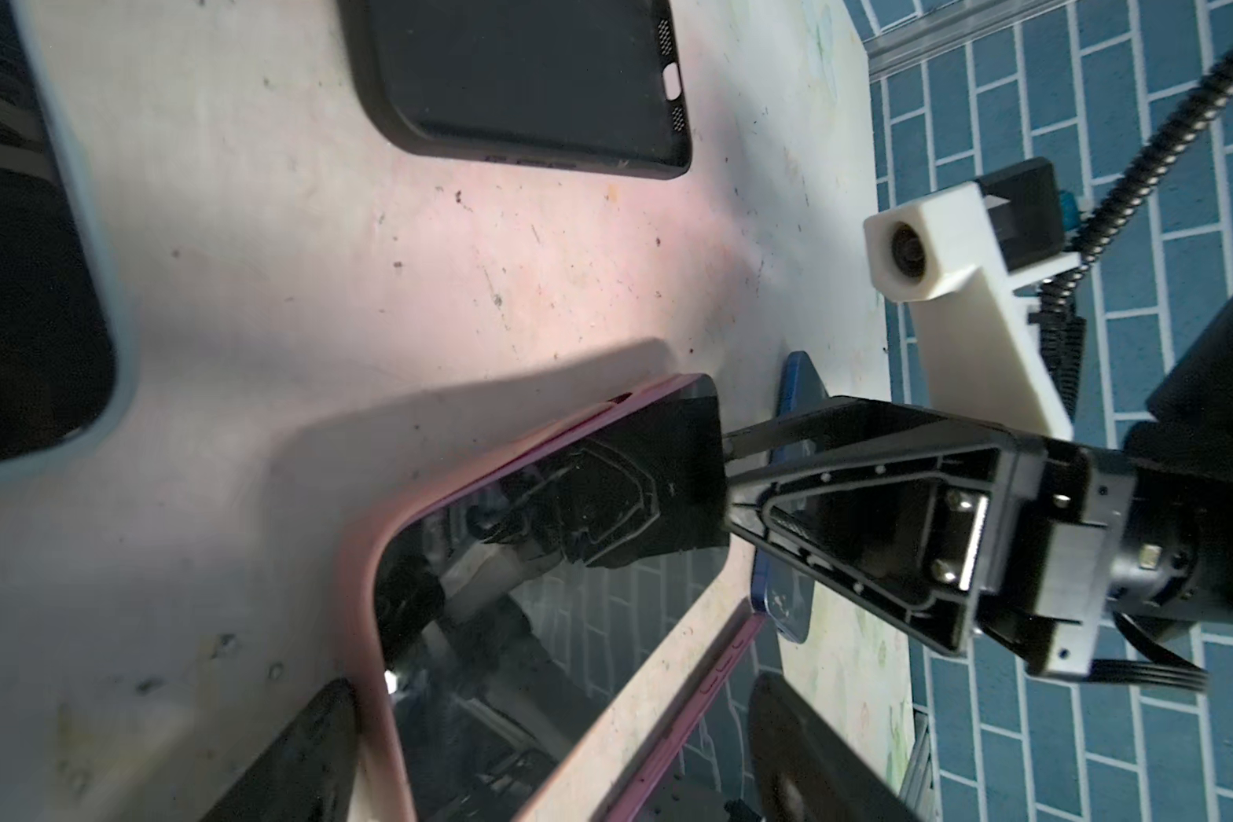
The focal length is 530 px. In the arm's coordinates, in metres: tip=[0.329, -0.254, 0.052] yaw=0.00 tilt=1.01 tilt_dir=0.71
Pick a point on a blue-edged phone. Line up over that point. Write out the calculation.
Blue-edged phone: at (779, 588)
Going straight down, the gripper lands at: (464, 671)
Offset right in the picture ≈ 0.214 m
Offset up in the picture ≈ -0.021 m (as if seen from straight overhead; perspective puts the point's pixel above the landing spot)
Picture right, in the arm's axes = (cos(yaw), sin(yaw)) = (cos(0.00), sin(0.00)) = (1.000, 0.000)
Picture up, in the arm's axes = (-sin(yaw), cos(yaw)) = (0.000, 1.000)
Move = offset right * picture right + offset up * picture up = 0.214 * (1.000, 0.000) + (-0.021) * (0.000, 1.000) = (0.214, -0.021) m
New position = tip + move = (0.329, -0.254) + (0.214, -0.021) = (0.543, -0.275) m
Distance to move = sqrt(0.214^2 + (-0.021)^2) = 0.215 m
Already lined up (within 0.02 m)? 0.215 >= 0.02, so no
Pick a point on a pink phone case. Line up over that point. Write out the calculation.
Pink phone case: at (354, 568)
Going straight down, the gripper lands at: (464, 671)
Offset right in the picture ≈ -0.020 m
Offset up in the picture ≈ 0.021 m
Picture right, in the arm's axes = (cos(yaw), sin(yaw)) = (cos(0.00), sin(0.00)) = (1.000, 0.000)
Picture up, in the arm's axes = (-sin(yaw), cos(yaw)) = (0.000, 1.000)
Move = offset right * picture right + offset up * picture up = -0.020 * (1.000, 0.000) + 0.021 * (0.000, 1.000) = (-0.020, 0.021) m
New position = tip + move = (0.329, -0.254) + (-0.020, 0.021) = (0.309, -0.233) m
Distance to move = sqrt((-0.020)^2 + 0.021^2) = 0.029 m
Already lined up (within 0.02 m)? 0.029 >= 0.02, so no
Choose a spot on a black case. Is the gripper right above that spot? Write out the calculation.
Black case: at (511, 50)
Going straight down, the gripper lands at: (464, 671)
Offset right in the picture ≈ 0.023 m
Offset up in the picture ≈ 0.147 m
Picture right, in the arm's axes = (cos(yaw), sin(yaw)) = (cos(0.00), sin(0.00)) = (1.000, 0.000)
Picture up, in the arm's axes = (-sin(yaw), cos(yaw)) = (0.000, 1.000)
Move = offset right * picture right + offset up * picture up = 0.023 * (1.000, 0.000) + 0.147 * (0.000, 1.000) = (0.023, 0.147) m
New position = tip + move = (0.329, -0.254) + (0.023, 0.147) = (0.352, -0.107) m
Distance to move = sqrt(0.023^2 + 0.147^2) = 0.149 m
Lined up (within 0.02 m)? 0.149 >= 0.02, so no
